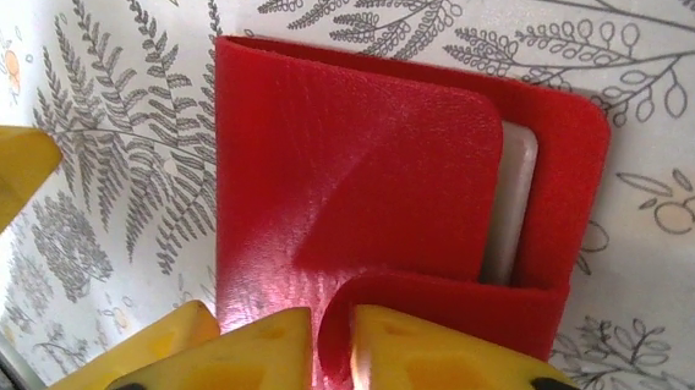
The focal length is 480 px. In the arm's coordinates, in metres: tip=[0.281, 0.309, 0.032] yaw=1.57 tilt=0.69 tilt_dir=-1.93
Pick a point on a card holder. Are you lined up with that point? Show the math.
Card holder: pixel (353, 185)
Spot straight below the gripper: (337, 329)
Offset right in the picture ~ 0.000 m
Offset up in the picture ~ 0.028 m
Picture right, in the arm's axes = (cos(yaw), sin(yaw)) = (cos(1.57), sin(1.57)) = (0.001, 1.000)
Picture up, in the arm's axes = (-sin(yaw), cos(yaw)) = (-1.000, 0.001)
Move = offset right * picture right + offset up * picture up = 0.000 * (0.001, 1.000) + 0.028 * (-1.000, 0.001) = (-0.028, 0.000) m
Target = tip + move = (0.281, 0.309) + (-0.028, 0.000) = (0.253, 0.309) m
Distance to move = sqrt((-0.028)**2 + 0.000**2) = 0.028 m
Lined up (within 0.02 m)? 0.028 >= 0.02, so no
